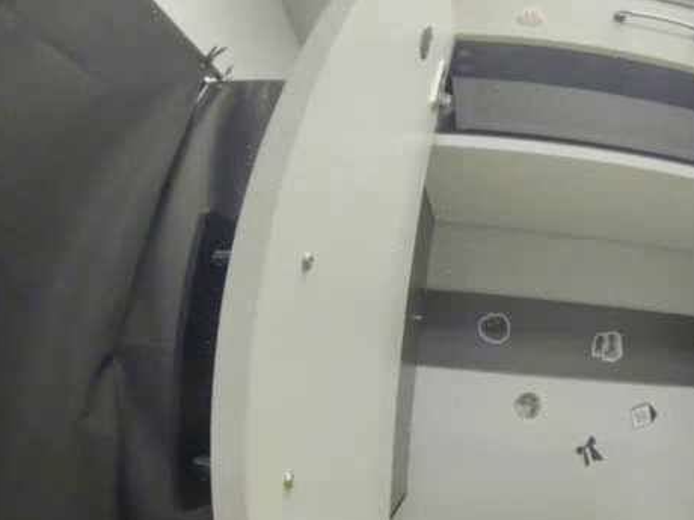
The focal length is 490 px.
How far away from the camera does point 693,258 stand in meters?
0.606

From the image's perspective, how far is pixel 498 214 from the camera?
0.656 meters

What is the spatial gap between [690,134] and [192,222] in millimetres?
1137

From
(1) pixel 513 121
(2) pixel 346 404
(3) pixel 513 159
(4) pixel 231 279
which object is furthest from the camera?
(1) pixel 513 121

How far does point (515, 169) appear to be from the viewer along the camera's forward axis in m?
0.532

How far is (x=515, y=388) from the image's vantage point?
616 mm

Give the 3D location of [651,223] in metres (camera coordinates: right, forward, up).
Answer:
(0.401, 0.560, 0.073)

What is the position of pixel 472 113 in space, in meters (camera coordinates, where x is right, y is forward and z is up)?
(0.195, 0.781, 0.291)

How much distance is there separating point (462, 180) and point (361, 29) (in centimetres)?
38.2

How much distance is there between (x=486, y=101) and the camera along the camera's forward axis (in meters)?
0.736

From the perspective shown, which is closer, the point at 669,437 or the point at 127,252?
the point at 669,437

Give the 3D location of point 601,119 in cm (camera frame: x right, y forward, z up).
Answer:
(38.8, 68.7, 28.2)

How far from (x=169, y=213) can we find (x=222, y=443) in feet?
4.009

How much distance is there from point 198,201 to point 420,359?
2.851 feet

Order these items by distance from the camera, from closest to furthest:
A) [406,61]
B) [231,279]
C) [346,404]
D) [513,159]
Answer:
[231,279] → [346,404] → [406,61] → [513,159]

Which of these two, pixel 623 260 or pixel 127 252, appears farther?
pixel 127 252

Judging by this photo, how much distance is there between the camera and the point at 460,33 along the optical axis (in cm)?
60.1

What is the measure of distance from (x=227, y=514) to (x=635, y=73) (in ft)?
2.385

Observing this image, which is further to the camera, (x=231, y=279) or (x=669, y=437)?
(x=669, y=437)

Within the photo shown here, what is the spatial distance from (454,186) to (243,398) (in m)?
0.514

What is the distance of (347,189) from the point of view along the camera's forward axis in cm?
24.8

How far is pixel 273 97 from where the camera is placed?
140.3cm

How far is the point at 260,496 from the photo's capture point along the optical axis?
0.145 meters
